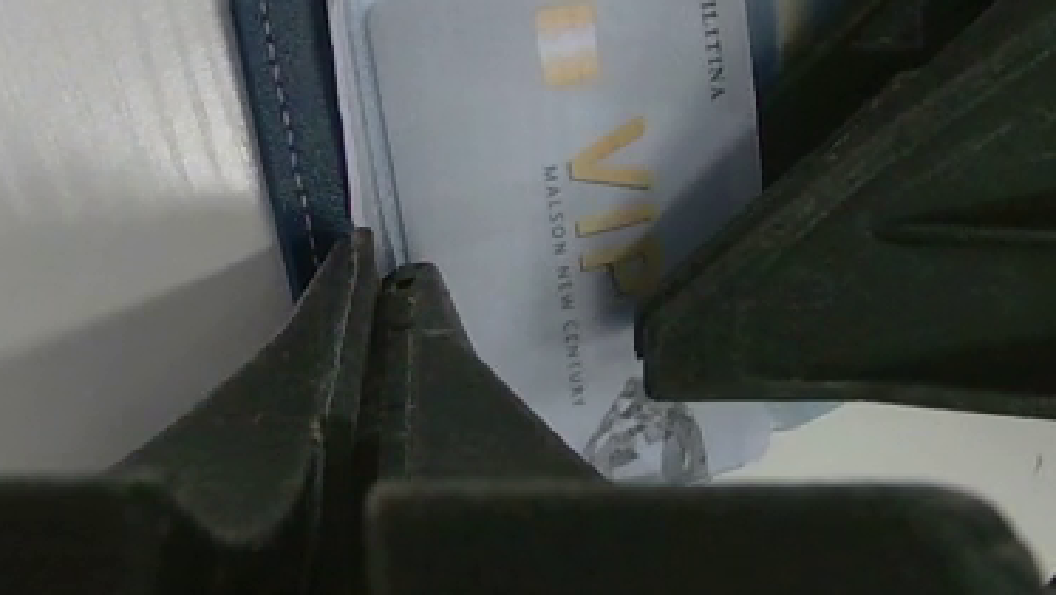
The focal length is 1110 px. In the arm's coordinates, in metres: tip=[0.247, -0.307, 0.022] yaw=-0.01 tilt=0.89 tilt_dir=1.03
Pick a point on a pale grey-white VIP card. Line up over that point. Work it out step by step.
Pale grey-white VIP card: pixel (587, 168)
Where the gripper would land: (368, 276)
Gap right in the picture ~ 0.027 m
Gap up in the picture ~ 0.015 m
Picture right, in the arm's axes = (cos(yaw), sin(yaw)) = (cos(-0.01), sin(-0.01)) = (1.000, -0.010)
Picture up, in the arm's axes = (-sin(yaw), cos(yaw)) = (0.010, 1.000)
Move = gap right * picture right + gap up * picture up = 0.027 * (1.000, -0.010) + 0.015 * (0.010, 1.000) = (0.027, 0.015) m
Goal = tip + move = (0.247, -0.307) + (0.027, 0.015) = (0.274, -0.292) m
Length of the move = sqrt(0.027**2 + 0.015**2) = 0.031 m
Lined up before the move (within 0.02 m)? 0.031 >= 0.02, so no
